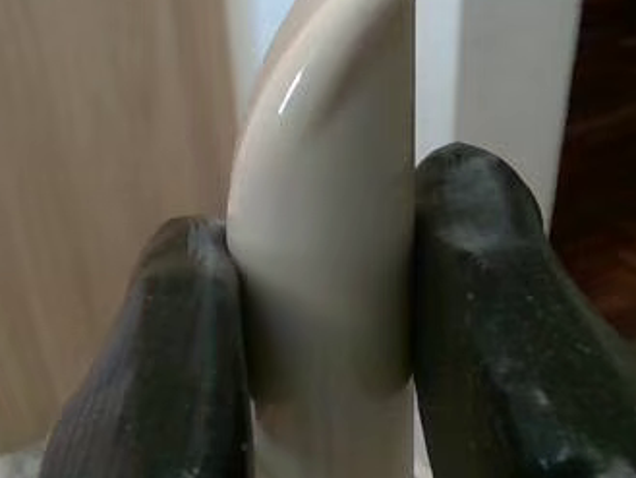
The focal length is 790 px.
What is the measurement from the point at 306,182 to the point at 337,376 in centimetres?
2.4

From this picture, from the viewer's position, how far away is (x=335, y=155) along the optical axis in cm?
7.4

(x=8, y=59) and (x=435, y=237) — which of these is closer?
(x=435, y=237)

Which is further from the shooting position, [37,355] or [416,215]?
[37,355]

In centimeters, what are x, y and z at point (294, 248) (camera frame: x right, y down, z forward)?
(-0.2, 0.1, 7.9)

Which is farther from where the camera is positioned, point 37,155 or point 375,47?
point 37,155

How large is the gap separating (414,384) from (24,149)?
3.235ft

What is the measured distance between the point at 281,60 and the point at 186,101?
1.032 metres

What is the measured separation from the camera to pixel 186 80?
3.472ft

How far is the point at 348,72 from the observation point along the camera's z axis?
7.0 centimetres

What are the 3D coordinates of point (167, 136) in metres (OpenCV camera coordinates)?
(-0.213, -0.145, 1.083)

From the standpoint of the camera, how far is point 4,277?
105.7 cm

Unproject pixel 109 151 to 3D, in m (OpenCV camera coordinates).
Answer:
(-0.287, -0.120, 1.050)

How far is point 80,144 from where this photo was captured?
1.025 metres

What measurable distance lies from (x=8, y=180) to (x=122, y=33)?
24.4cm

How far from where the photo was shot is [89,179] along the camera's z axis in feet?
3.461

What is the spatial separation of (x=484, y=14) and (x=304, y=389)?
2.314 feet

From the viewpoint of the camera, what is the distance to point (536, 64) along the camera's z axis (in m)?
0.793

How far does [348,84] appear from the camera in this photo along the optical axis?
0.232ft

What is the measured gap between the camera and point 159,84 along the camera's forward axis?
1.042 m
